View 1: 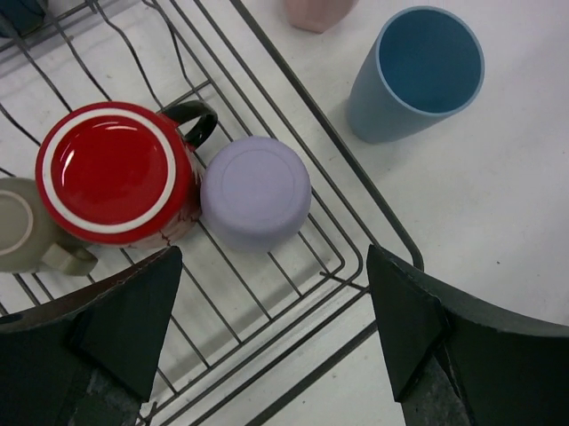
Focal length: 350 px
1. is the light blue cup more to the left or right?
Right
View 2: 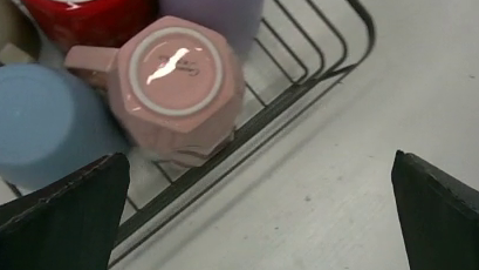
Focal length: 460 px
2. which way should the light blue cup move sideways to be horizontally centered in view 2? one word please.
Right
